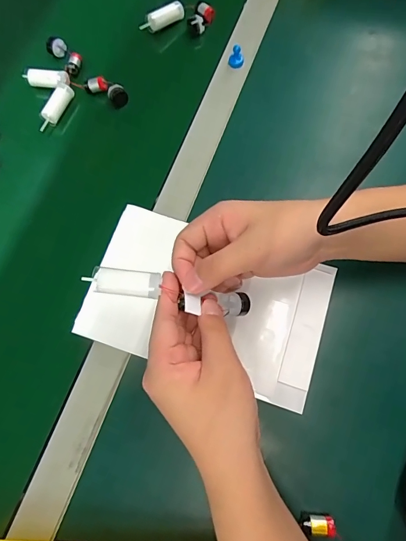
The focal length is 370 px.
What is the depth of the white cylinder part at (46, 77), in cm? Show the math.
Opposite edges: (22, 77), (70, 80)
True size ≈ 6.1 cm
Size in the image = √((70 − 22)² + (80 − 77)²) = 48 px
Distance from the camera = focal length × true size / size in the image = 370 × 6.1 / 48 = 47.0 cm
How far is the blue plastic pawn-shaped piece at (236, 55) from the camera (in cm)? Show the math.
Opposite edges: (240, 45), (231, 68)
True size ≈ 3.0 cm
Size in the image = √((240 − 231)² + (68 − 45)²) = 25 px
Distance from the camera = focal length × true size / size in the image = 370 × 3.0 / 25 = 44.4 cm
